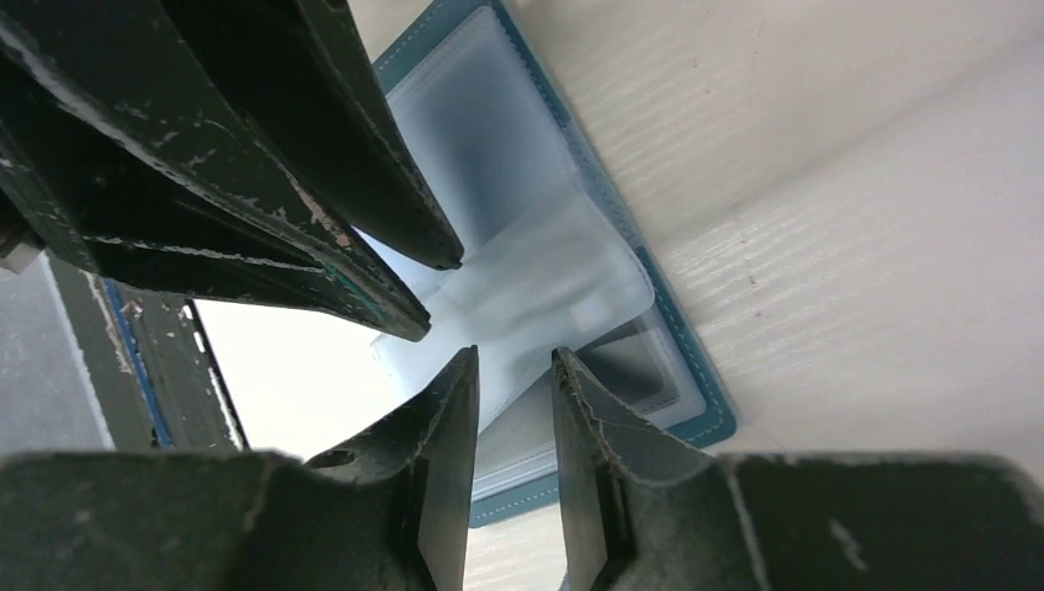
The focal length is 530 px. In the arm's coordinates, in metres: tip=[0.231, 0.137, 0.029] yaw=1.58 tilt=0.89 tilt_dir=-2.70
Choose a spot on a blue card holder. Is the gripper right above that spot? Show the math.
Blue card holder: at (646, 357)
Where the gripper would land: (536, 348)
Error right in the picture ≈ 0.033 m
Error up in the picture ≈ 0.000 m
Picture right, in the arm's axes = (cos(yaw), sin(yaw)) = (cos(1.58), sin(1.58)) = (-0.009, 1.000)
Picture up, in the arm's axes = (-sin(yaw), cos(yaw)) = (-1.000, -0.009)
Move = error right * picture right + error up * picture up = 0.033 * (-0.009, 1.000) + 0.000 * (-1.000, -0.009) = (0.000, 0.033) m
Target = tip + move = (0.231, 0.137) + (0.000, 0.033) = (0.231, 0.170) m
Distance to move = sqrt(0.000^2 + 0.033^2) = 0.033 m
Lined up (within 0.02 m)? 0.033 >= 0.02, so no
